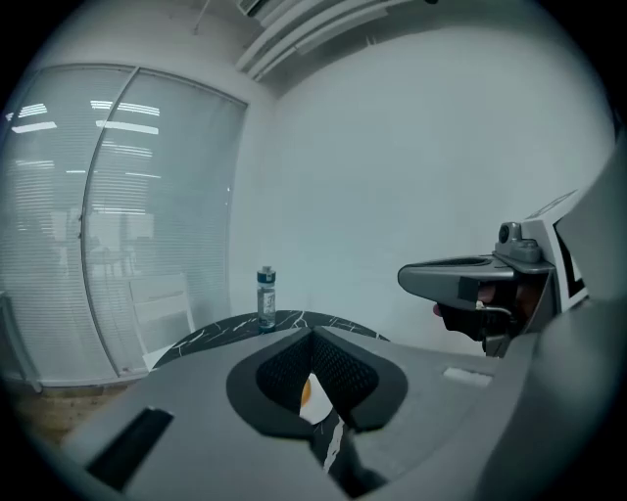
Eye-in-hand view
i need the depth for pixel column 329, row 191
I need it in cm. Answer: 79.3
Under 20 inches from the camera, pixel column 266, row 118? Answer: no
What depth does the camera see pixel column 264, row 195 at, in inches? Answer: 44.3
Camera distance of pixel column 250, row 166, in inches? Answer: 46.2
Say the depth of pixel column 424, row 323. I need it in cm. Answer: 51.1
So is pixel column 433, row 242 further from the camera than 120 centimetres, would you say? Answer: no
